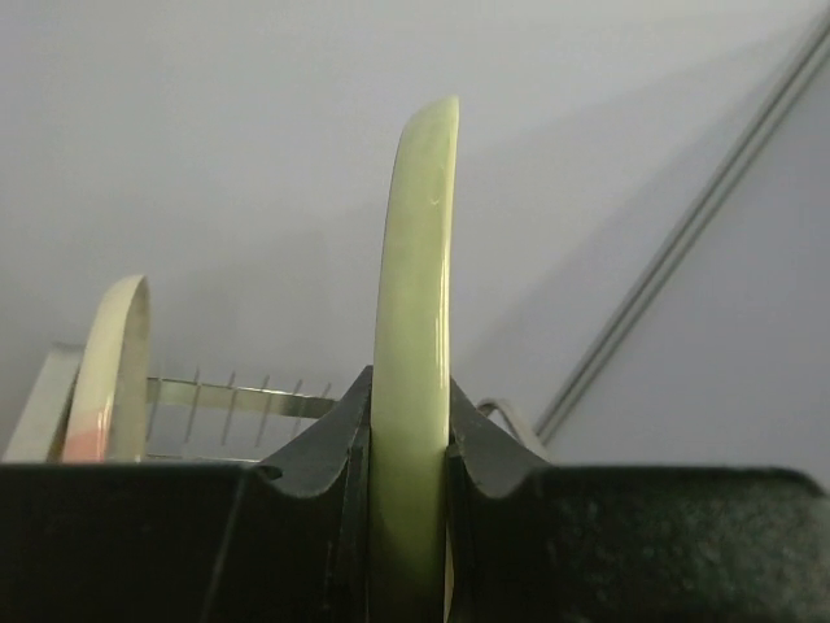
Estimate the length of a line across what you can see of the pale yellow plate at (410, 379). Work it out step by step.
True size ≈ 1.5 cm
Edge pixels: (374, 357), (449, 360)
Apparent size = √((449 − 374)² + (360 − 357)²) = 75 px
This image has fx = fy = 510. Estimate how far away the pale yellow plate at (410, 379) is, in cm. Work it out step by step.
Depth = focal length × true size / apparent size = 510 × 1.5 / 75 = 10.2 cm
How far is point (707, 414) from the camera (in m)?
0.768
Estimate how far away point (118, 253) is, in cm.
45.2
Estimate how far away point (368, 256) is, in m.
0.572
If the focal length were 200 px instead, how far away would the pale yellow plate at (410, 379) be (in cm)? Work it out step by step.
Depth = focal length × true size / apparent size = 200 × 1.5 / 75 = 4.0 cm
